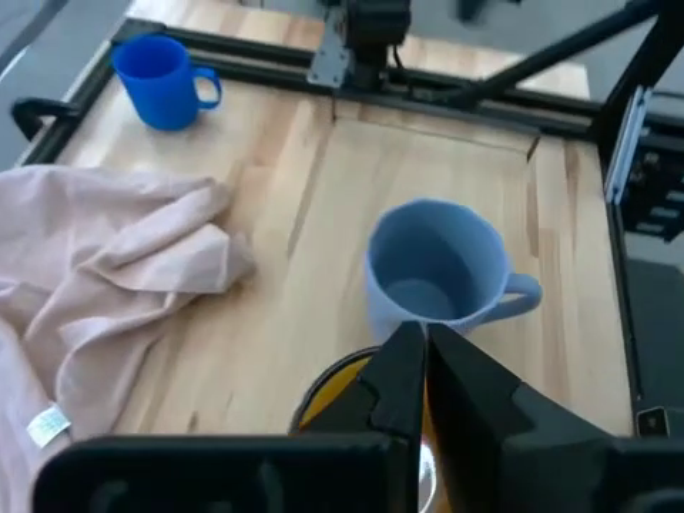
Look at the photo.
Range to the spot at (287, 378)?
485 mm
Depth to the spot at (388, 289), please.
365 mm
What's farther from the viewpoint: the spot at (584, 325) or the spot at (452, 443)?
the spot at (584, 325)
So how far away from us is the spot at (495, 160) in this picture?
646 mm
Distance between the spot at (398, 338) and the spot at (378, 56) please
626 mm
